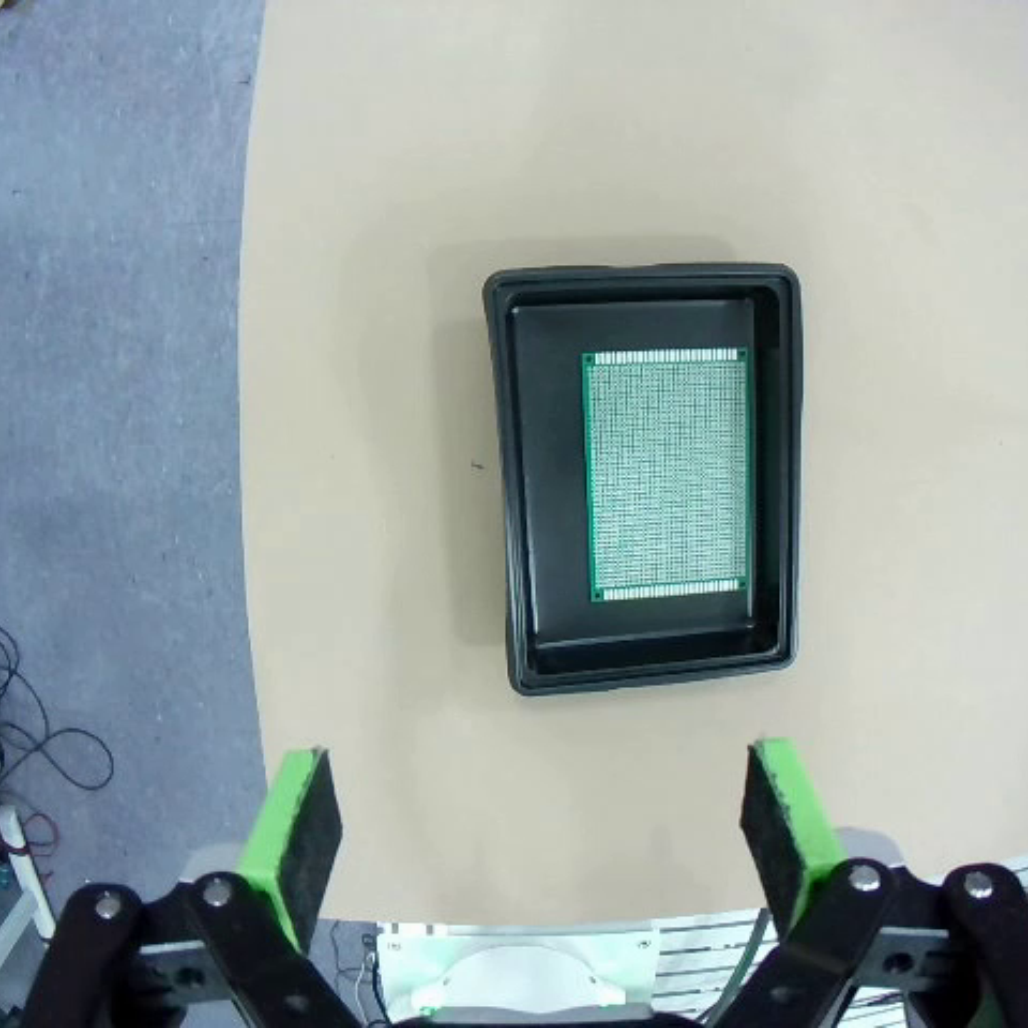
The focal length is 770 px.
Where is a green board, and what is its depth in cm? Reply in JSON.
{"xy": [664, 412], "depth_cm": 35.3}
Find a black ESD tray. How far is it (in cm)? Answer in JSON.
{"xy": [570, 643], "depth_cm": 37.5}
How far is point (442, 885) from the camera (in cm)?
40.9
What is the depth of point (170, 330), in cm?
112.1
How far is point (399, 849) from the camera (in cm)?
40.1
